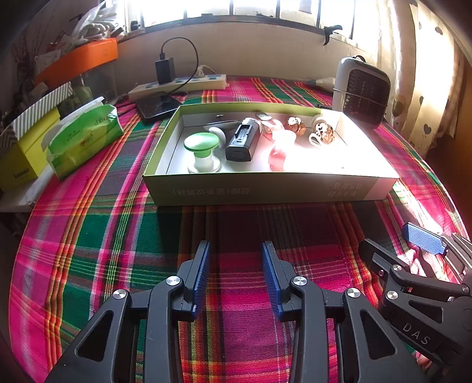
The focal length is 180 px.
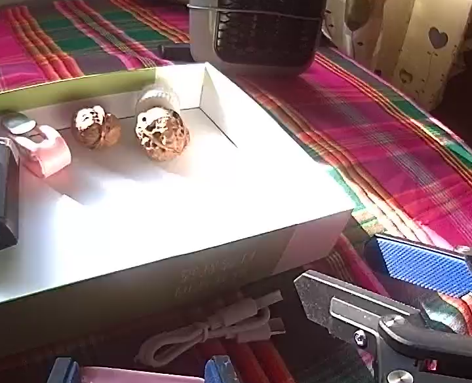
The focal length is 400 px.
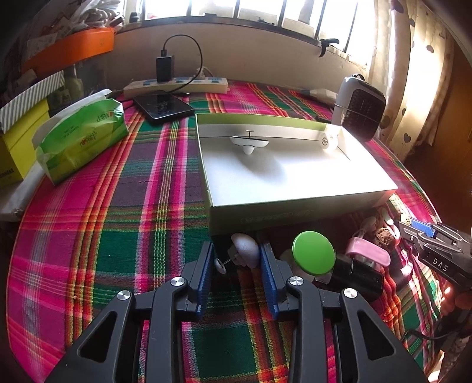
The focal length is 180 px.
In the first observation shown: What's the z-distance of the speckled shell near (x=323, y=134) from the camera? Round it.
It's 20 cm away.
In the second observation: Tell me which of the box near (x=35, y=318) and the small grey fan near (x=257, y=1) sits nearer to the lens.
Looks like the box.
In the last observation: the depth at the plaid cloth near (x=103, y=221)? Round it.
Estimated at 13 cm.
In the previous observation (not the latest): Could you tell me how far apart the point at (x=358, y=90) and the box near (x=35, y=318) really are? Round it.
It's about 37 cm.
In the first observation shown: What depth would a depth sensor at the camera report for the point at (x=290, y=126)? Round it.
21 cm from the camera.
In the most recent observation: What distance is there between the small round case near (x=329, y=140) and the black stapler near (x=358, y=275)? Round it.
My estimate is 20 cm.
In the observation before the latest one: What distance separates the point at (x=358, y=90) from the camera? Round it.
It's 40 cm away.
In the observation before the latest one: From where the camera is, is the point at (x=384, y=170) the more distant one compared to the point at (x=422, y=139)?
no
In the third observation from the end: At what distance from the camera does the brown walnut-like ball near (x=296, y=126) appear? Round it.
That's 21 cm.
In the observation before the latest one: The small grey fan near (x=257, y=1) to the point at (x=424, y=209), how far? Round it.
My estimate is 20 cm.
